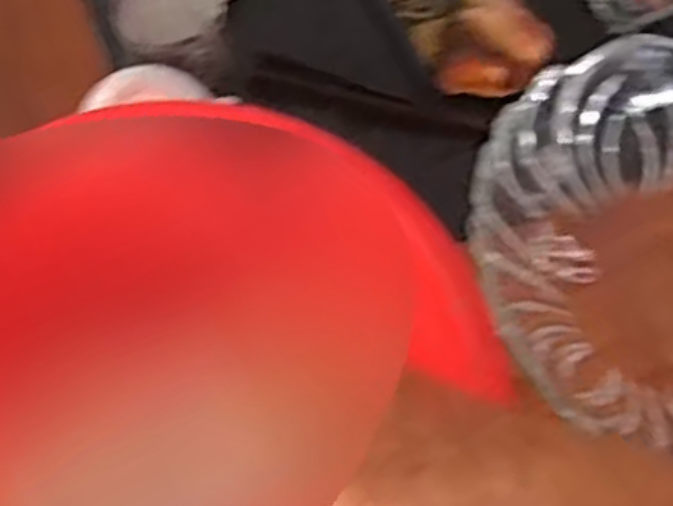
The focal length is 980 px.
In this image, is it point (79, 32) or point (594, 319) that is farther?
point (79, 32)

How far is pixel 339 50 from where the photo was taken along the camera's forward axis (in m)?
0.636

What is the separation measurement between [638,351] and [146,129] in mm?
285

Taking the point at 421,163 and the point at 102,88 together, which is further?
the point at 421,163

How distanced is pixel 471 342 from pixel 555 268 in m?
0.097

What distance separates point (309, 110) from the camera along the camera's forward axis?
0.618m

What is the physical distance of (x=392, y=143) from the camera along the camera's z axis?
626mm

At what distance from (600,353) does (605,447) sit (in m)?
0.224

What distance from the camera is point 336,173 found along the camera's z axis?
18.78 inches

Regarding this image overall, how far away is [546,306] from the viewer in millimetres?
522

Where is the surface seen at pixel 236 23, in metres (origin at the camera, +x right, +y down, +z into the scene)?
(-0.068, -0.156, 0.649)

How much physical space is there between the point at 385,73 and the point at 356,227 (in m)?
0.190

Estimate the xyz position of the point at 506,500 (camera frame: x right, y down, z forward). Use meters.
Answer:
(0.051, 0.074, 0.314)

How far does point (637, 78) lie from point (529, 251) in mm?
116

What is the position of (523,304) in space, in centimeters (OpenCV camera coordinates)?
(9.3, 2.4, 50.7)

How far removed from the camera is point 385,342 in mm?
483

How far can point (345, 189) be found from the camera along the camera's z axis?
18.76 inches

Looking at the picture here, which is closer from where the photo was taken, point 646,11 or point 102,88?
point 102,88

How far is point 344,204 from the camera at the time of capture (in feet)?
1.564

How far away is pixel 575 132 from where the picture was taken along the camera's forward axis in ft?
1.792

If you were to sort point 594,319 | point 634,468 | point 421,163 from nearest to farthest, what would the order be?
point 634,468, point 594,319, point 421,163

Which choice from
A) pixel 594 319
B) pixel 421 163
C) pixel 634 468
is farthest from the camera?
pixel 421 163

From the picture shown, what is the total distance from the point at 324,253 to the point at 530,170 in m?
0.128
